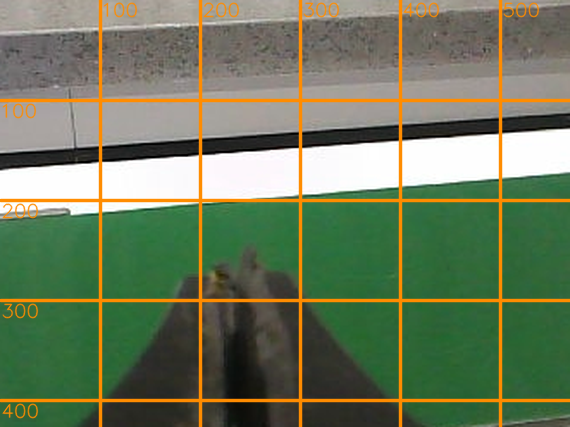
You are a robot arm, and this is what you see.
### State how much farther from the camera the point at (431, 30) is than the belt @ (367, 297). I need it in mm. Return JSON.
{"estimate_mm": 229}

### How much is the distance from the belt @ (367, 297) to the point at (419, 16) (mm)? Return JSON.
{"estimate_mm": 279}

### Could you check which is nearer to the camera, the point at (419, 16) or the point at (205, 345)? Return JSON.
{"estimate": "point at (205, 345)"}

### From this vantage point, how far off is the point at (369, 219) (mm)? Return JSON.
{"estimate_mm": 376}

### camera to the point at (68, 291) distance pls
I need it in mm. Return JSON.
{"estimate_mm": 328}

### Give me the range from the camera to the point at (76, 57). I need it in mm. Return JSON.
{"estimate_mm": 523}

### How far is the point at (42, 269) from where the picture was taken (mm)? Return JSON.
{"estimate_mm": 340}

